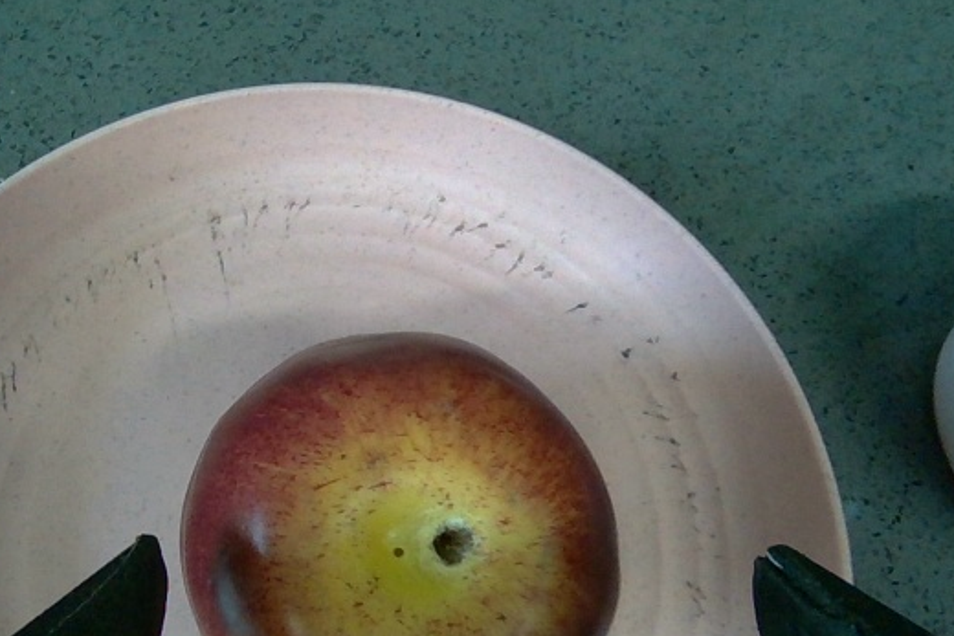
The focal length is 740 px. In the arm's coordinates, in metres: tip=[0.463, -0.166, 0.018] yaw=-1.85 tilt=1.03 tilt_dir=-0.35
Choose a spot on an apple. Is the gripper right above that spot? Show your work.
Apple: pixel (400, 569)
Spot straight below the gripper: (444, 574)
Error right in the picture ≈ -0.006 m
Error up in the picture ≈ 0.000 m
Picture right, in the arm's axes = (cos(yaw), sin(yaw)) = (cos(-1.85), sin(-1.85)) = (-0.276, -0.961)
Picture up, in the arm's axes = (-sin(yaw), cos(yaw)) = (0.961, -0.276)
Move = error right × picture right + error up × picture up = -0.006 × (-0.276, -0.961) + 0.000 × (0.961, -0.276) = (0.002, 0.006) m
Goal = tip + move = (0.463, -0.166) + (0.002, 0.006) = (0.465, -0.160) m
Distance to move = √(0.002² + 0.006²) = 0.006 m
Lined up (within 0.02 m)? 0.006 < 0.02, so yes
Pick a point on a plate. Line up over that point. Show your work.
Plate: pixel (10, 422)
Spot straight below the gripper: (444, 574)
Error right in the picture ≈ -0.092 m
Error up in the picture ≈ 0.052 m
Picture right, in the arm's axes = (cos(yaw), sin(yaw)) = (cos(-1.85), sin(-1.85)) = (-0.276, -0.961)
Picture up, in the arm's axes = (-sin(yaw), cos(yaw)) = (0.961, -0.276)
Move = error right × picture right + error up × picture up = -0.092 × (-0.276, -0.961) + 0.052 × (0.961, -0.276) = (0.075, 0.074) m
Goal = tip + move = (0.463, -0.166) + (0.075, 0.074) = (0.538, -0.092) m
Distance to move = √(0.075² + 0.074²) = 0.105 m
Lined up already (within 0.02 m)? 0.105 ≥ 0.02, so no
